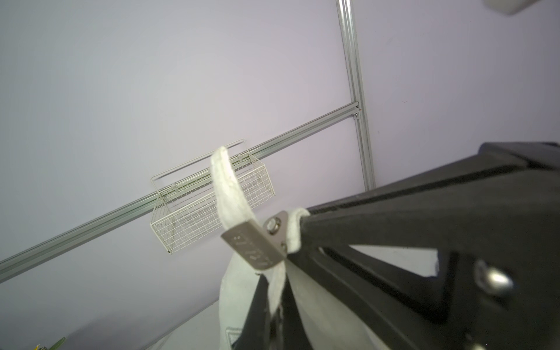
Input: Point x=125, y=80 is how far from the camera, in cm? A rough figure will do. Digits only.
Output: 45
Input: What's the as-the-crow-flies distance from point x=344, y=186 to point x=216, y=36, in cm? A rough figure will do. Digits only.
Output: 65
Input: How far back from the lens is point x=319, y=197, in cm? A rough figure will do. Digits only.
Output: 76
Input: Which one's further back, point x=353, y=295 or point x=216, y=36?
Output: point x=216, y=36
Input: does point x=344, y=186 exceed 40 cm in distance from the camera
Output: yes
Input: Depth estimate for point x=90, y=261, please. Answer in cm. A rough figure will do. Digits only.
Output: 51
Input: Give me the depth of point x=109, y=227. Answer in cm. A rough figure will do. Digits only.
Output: 49
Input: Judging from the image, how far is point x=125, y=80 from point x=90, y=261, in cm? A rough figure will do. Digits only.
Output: 44
